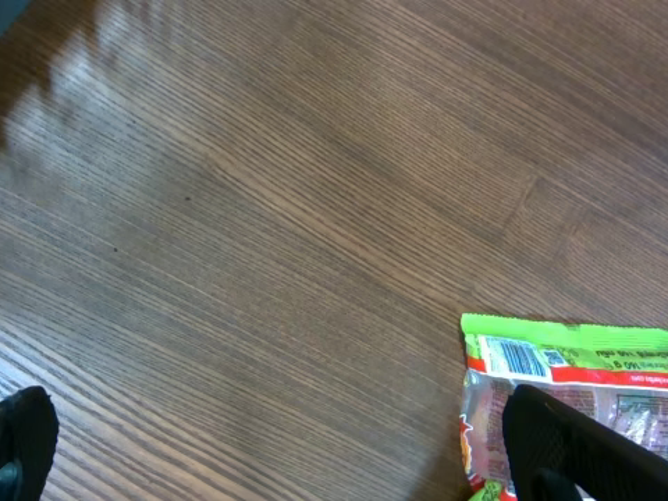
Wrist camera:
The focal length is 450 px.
### How far ahead of the fingertips is the green snack bag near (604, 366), measured along the gripper's pointing direction (centimeters)? Number only.
13.7

### Relative to the gripper, how far over to the left or right is the green snack bag (centimeters)? Number only. Count right as positive.
19.0

